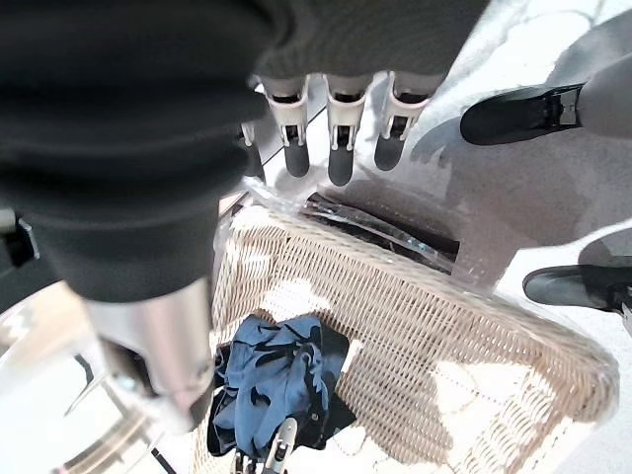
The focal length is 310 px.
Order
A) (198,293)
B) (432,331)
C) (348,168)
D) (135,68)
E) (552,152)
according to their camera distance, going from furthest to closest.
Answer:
(552,152) > (432,331) > (348,168) > (198,293) > (135,68)

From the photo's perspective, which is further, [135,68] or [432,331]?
[432,331]

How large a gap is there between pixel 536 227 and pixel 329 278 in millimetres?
418

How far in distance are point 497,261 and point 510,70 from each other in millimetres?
324

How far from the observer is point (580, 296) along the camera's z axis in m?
0.501

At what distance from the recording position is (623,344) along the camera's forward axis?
505 millimetres

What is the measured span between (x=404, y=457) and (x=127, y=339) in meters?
0.378

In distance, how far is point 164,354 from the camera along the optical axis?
75 mm

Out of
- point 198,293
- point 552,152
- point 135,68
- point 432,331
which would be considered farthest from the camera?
point 552,152

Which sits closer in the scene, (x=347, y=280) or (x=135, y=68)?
(x=135, y=68)

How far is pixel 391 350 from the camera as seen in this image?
0.345 m

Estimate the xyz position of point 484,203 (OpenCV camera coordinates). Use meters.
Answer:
(0.332, -0.087, 0.567)

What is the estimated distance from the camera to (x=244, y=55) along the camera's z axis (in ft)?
0.172

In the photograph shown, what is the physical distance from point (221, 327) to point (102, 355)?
0.304 meters

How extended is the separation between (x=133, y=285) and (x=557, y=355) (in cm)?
31.5

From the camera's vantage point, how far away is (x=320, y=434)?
30.5 centimetres

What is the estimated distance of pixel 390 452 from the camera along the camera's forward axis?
13.91 inches

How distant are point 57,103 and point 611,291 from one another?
0.666 meters

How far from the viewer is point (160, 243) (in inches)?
2.43

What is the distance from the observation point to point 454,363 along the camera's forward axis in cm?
31.9

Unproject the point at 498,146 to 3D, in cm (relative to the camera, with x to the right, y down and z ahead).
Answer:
(34.3, -18.4, 54.5)

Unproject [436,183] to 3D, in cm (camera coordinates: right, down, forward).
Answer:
(25.9, -13.2, 59.6)

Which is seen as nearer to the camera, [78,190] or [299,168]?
[78,190]
